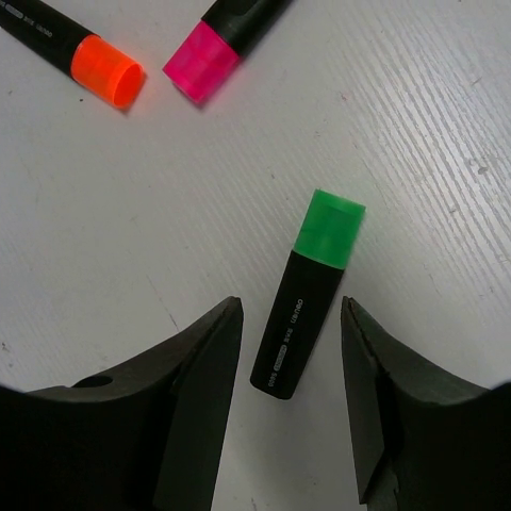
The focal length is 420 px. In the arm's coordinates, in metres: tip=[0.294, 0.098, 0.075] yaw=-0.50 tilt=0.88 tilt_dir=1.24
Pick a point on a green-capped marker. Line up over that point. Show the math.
Green-capped marker: pixel (325, 242)
Spot straight below the gripper: (317, 294)
Offset right in the image ≈ 0.004 m
Offset up in the image ≈ 0.025 m
Image right, in the arm's axes = (cos(yaw), sin(yaw)) = (cos(-0.50), sin(-0.50)) = (0.878, -0.479)
Image up, in the arm's axes = (-sin(yaw), cos(yaw)) = (0.479, 0.878)
Move = offset right × image right + offset up × image up = 0.004 × (0.878, -0.479) + 0.025 × (0.479, 0.878) = (0.015, 0.020) m
Target = tip + move = (0.294, 0.098) + (0.015, 0.020) = (0.309, 0.118) m
Length of the move = √(0.015² + 0.020²) = 0.025 m
Lined up already (within 0.02 m)? 0.025 ≥ 0.02, so no
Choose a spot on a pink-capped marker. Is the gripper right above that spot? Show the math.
Pink-capped marker: pixel (233, 26)
Spot straight below the gripper: (317, 294)
Offset right in the image ≈ -0.043 m
Offset up in the image ≈ 0.130 m
Image right, in the arm's axes = (cos(yaw), sin(yaw)) = (cos(-0.50), sin(-0.50)) = (0.878, -0.479)
Image up, in the arm's axes = (-sin(yaw), cos(yaw)) = (0.479, 0.878)
Move = offset right × image right + offset up × image up = -0.043 × (0.878, -0.479) + 0.130 × (0.479, 0.878) = (0.025, 0.135) m
Target = tip + move = (0.294, 0.098) + (0.025, 0.135) = (0.319, 0.233) m
Length of the move = √(0.025² + 0.135²) = 0.137 m
Lined up (within 0.02 m)? 0.137 ≥ 0.02, so no
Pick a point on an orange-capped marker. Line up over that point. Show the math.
Orange-capped marker: pixel (65, 43)
Spot straight below the gripper: (317, 294)
Offset right in the image ≈ -0.138 m
Offset up in the image ≈ 0.132 m
Image right, in the arm's axes = (cos(yaw), sin(yaw)) = (cos(-0.50), sin(-0.50)) = (0.878, -0.479)
Image up, in the arm's axes = (-sin(yaw), cos(yaw)) = (0.479, 0.878)
Move = offset right × image right + offset up × image up = -0.138 × (0.878, -0.479) + 0.132 × (0.479, 0.878) = (-0.058, 0.182) m
Target = tip + move = (0.294, 0.098) + (-0.058, 0.182) = (0.236, 0.280) m
Length of the move = √((-0.058)² + 0.182²) = 0.191 m
Lined up already (within 0.02 m)? 0.191 ≥ 0.02, so no
